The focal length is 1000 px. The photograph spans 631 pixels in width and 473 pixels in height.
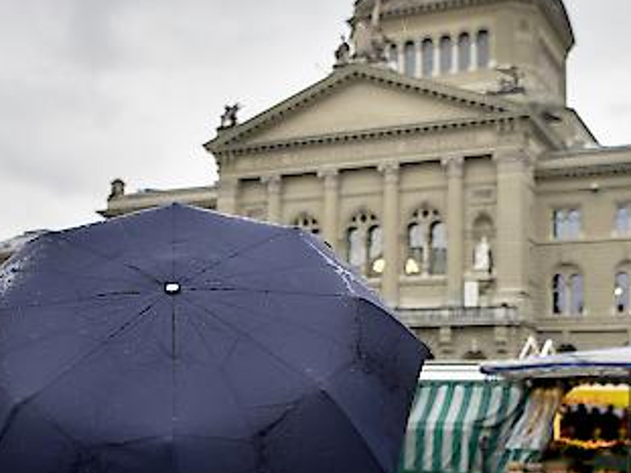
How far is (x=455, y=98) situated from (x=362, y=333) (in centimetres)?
4840

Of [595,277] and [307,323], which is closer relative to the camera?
[307,323]

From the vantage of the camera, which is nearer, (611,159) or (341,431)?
(341,431)

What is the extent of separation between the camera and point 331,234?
52462mm

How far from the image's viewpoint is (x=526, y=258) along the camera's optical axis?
1937 inches

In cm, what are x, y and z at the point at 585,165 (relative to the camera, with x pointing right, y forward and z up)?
(1366, 5100, 358)

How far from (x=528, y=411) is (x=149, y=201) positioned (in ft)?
145

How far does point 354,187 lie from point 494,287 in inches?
374

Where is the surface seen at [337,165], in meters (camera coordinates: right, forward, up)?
(1.18, 53.26, 3.74)

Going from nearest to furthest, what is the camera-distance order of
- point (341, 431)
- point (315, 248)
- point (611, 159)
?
1. point (341, 431)
2. point (315, 248)
3. point (611, 159)

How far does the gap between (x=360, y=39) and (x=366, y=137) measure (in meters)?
11.1

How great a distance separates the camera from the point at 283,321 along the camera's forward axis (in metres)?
2.96

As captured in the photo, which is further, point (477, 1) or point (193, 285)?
point (477, 1)

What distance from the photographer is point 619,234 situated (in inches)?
1983

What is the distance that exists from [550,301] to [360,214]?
10.9 metres

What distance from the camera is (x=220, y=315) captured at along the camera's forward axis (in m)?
2.91

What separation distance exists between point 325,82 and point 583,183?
561 inches

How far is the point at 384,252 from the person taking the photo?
170 ft

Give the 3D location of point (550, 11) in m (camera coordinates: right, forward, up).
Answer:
(13.83, 59.70, 13.20)

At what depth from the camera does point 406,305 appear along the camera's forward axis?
5071 cm

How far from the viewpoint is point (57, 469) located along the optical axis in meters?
2.61

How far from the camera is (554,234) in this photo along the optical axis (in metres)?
52.0

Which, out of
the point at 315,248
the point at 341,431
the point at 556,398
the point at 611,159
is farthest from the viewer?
the point at 611,159
